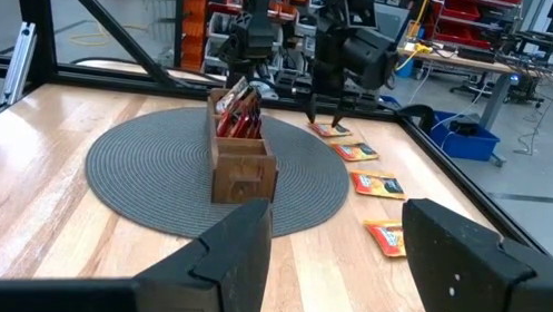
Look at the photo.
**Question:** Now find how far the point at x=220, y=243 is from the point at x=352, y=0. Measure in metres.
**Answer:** 0.50 m or so.

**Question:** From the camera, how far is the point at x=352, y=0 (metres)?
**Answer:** 0.50 m.

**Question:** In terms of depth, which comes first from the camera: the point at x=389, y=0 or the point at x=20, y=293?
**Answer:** That's the point at x=20, y=293.

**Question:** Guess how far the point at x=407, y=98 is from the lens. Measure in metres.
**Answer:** About 3.24 m from the camera.

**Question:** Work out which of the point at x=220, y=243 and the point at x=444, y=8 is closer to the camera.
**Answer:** The point at x=220, y=243 is nearer the lens.

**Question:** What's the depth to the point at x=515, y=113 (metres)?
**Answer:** Around 3.69 m.

